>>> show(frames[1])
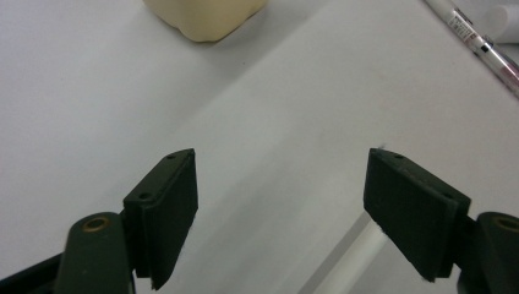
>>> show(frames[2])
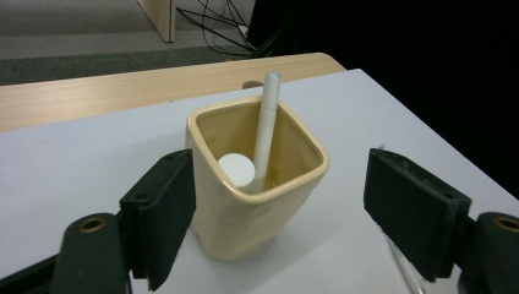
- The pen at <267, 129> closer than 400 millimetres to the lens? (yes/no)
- yes
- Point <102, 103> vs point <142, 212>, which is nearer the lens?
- point <142, 212>
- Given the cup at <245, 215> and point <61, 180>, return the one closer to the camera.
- the cup at <245, 215>
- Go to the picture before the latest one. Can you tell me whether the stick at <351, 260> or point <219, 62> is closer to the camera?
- the stick at <351, 260>
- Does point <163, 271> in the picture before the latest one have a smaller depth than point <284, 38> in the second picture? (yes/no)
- yes
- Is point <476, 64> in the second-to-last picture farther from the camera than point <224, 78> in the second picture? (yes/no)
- no
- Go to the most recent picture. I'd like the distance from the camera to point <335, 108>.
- 436 millimetres
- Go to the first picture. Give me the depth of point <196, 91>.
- 188 millimetres
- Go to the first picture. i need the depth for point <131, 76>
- 191 millimetres
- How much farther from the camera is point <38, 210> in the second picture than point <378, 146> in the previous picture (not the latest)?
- 46 millimetres
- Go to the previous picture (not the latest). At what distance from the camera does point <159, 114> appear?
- 180 millimetres
